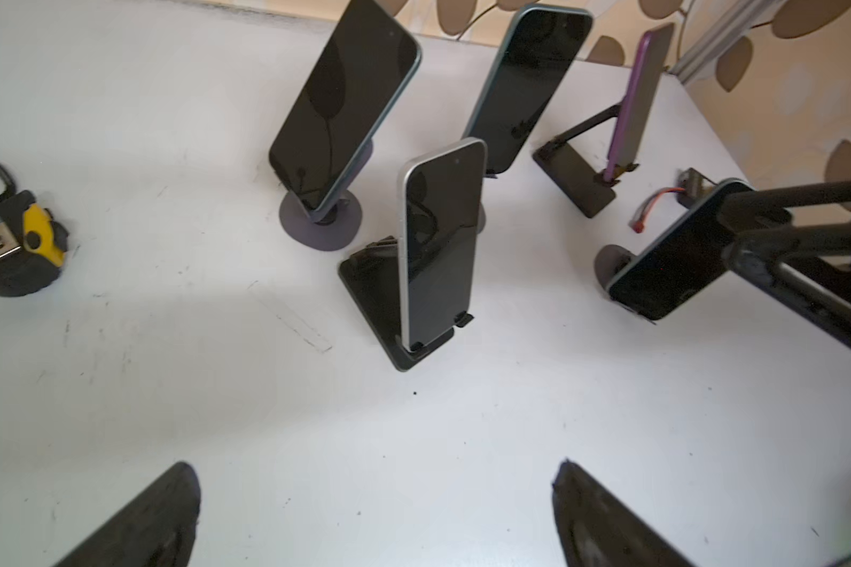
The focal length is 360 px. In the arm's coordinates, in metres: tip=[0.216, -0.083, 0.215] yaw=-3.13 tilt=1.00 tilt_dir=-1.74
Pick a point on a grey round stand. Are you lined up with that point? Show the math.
Grey round stand: pixel (323, 236)
Going straight down, the gripper lands at: (301, 490)
Error right in the image ≈ 0.001 m
Error up in the image ≈ 0.211 m
Image right, in the arm's axes = (cos(yaw), sin(yaw)) = (cos(-3.13), sin(-3.13)) = (-1.000, -0.012)
Image up, in the arm's axes = (-sin(yaw), cos(yaw)) = (0.012, -1.000)
Move = error right × image right + error up × image up = 0.001 × (-1.000, -0.012) + 0.211 × (0.012, -1.000) = (0.002, -0.211) m
New position = tip + move = (0.216, -0.083) + (0.002, -0.211) = (0.218, -0.294) m
Distance to move = √(0.002² + (-0.211)²) = 0.211 m
Lined up (within 0.02 m)? 0.211 ≥ 0.02, so no
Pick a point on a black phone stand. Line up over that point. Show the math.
Black phone stand: pixel (369, 274)
Going straight down, the gripper lands at: (301, 490)
Error right in the image ≈ 0.049 m
Error up in the image ≈ 0.173 m
Image right, in the arm's axes = (cos(yaw), sin(yaw)) = (cos(-3.13), sin(-3.13)) = (-1.000, -0.012)
Image up, in the arm's axes = (-sin(yaw), cos(yaw)) = (0.012, -1.000)
Move = error right × image right + error up × image up = 0.049 × (-1.000, -0.012) + 0.173 × (0.012, -1.000) = (-0.047, -0.174) m
New position = tip + move = (0.216, -0.083) + (-0.047, -0.174) = (0.169, -0.257) m
Distance to move = √((-0.047)² + (-0.174)²) = 0.180 m
Lined up before moving (within 0.02 m)? 0.180 ≥ 0.02, so no
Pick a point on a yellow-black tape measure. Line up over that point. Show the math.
Yellow-black tape measure: pixel (6, 245)
Going straight down, the gripper lands at: (301, 490)
Error right in the image ≈ -0.225 m
Error up in the image ≈ 0.146 m
Image right, in the arm's axes = (cos(yaw), sin(yaw)) = (cos(-3.13), sin(-3.13)) = (-1.000, -0.012)
Image up, in the arm's axes = (-sin(yaw), cos(yaw)) = (0.012, -1.000)
Move = error right × image right + error up × image up = -0.225 × (-1.000, -0.012) + 0.146 × (0.012, -1.000) = (0.227, -0.143) m
New position = tip + move = (0.216, -0.083) + (0.227, -0.143) = (0.443, -0.226) m
Distance to move = √(0.227² + (-0.143)²) = 0.268 m
Lined up before moving (within 0.02 m)? 0.268 ≥ 0.02, so no
